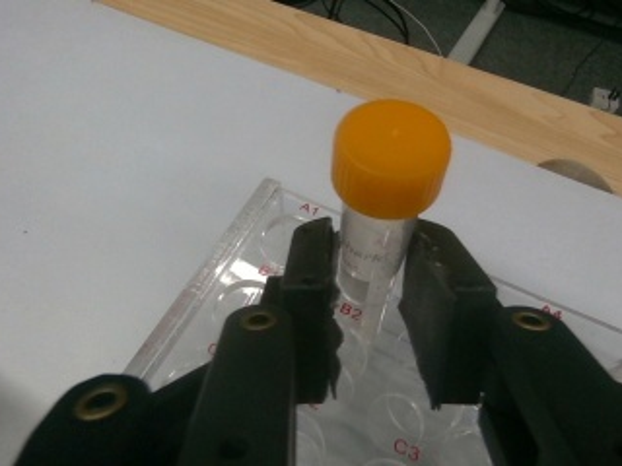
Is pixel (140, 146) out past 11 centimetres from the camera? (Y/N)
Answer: Y
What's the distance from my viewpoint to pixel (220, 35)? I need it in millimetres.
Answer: 324 millimetres
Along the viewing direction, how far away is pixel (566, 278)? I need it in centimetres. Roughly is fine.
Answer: 19 centimetres
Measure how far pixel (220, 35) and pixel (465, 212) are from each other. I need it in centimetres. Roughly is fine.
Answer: 23 centimetres
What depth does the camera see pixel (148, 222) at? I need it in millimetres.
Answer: 208 millimetres
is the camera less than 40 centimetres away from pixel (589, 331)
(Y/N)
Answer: Y
